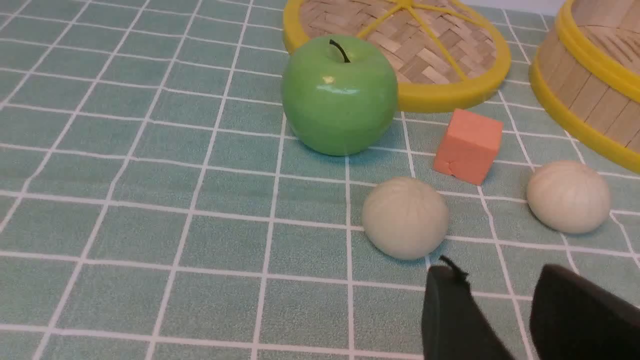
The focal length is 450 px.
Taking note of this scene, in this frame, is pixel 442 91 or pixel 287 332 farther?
pixel 442 91

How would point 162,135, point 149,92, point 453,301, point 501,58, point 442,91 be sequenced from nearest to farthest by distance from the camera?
point 453,301 < point 162,135 < point 149,92 < point 442,91 < point 501,58

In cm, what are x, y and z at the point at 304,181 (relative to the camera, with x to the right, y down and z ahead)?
(-1.2, -0.3, 30.3)

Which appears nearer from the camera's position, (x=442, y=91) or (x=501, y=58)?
(x=442, y=91)

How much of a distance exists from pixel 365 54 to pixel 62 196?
8.10 inches

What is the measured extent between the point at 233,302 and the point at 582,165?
0.788 ft

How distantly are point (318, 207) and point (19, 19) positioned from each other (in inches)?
12.39

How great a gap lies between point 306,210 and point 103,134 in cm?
14.8

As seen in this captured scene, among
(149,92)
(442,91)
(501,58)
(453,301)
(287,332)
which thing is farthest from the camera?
(501,58)

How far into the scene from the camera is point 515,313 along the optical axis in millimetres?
256

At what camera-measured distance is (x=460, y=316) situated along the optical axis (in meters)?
0.086

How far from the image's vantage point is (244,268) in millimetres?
251

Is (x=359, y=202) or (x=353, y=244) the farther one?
(x=359, y=202)

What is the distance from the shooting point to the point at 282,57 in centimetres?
40.5

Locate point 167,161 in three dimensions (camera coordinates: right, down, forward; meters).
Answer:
(-0.102, -0.016, 0.298)

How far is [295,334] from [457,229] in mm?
129

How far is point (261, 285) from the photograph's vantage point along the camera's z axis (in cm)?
24.5

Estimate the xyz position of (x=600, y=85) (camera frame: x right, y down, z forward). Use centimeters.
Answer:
(21.7, -7.9, 35.5)

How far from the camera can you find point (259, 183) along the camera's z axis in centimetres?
29.6

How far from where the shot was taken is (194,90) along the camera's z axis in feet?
1.157

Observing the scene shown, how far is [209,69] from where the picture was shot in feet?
1.231

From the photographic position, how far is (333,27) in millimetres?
402

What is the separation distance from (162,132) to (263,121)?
73 mm
